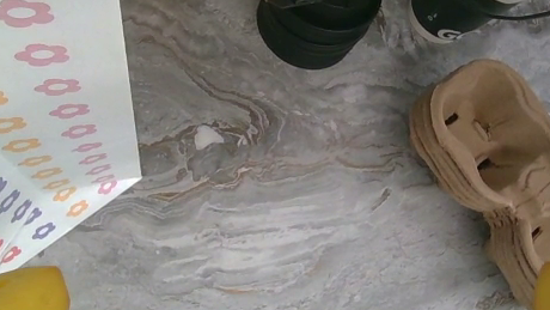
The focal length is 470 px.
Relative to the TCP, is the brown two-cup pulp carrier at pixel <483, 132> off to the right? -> Yes.
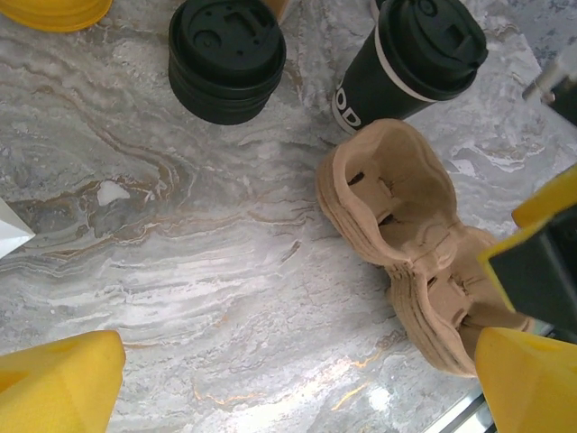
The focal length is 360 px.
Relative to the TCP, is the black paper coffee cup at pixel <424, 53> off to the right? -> Yes.
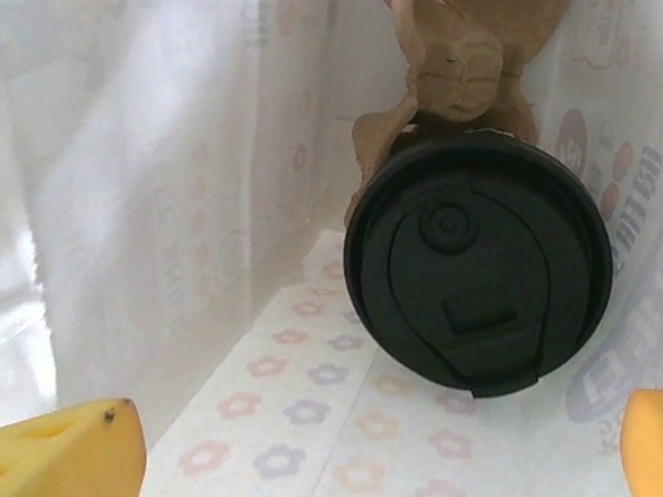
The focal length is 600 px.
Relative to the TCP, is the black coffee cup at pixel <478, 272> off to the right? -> Yes.
